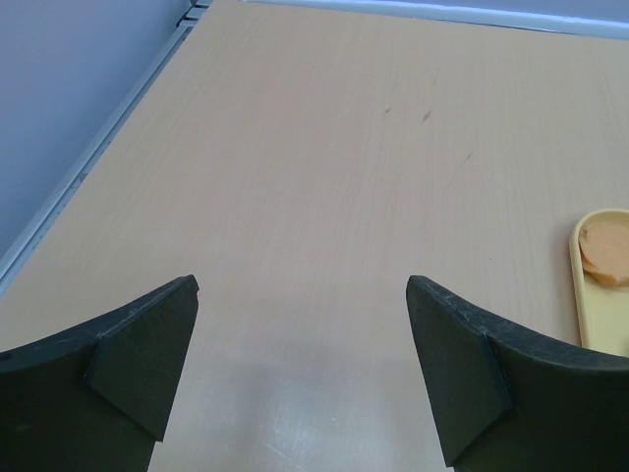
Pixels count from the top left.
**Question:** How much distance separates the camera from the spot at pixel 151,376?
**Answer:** ~11 centimetres

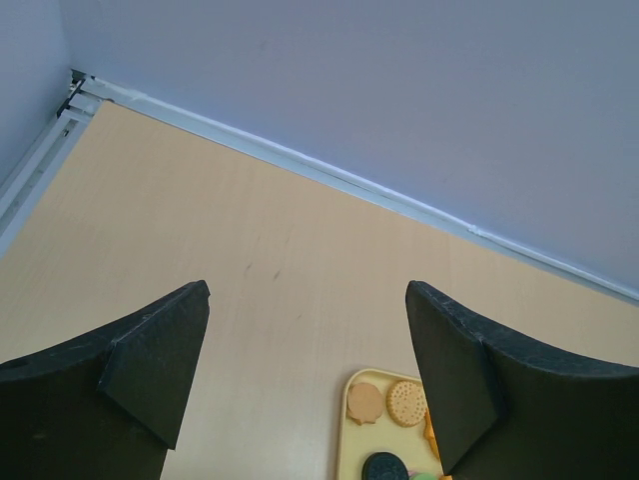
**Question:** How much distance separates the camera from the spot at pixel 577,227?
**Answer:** ~62 centimetres

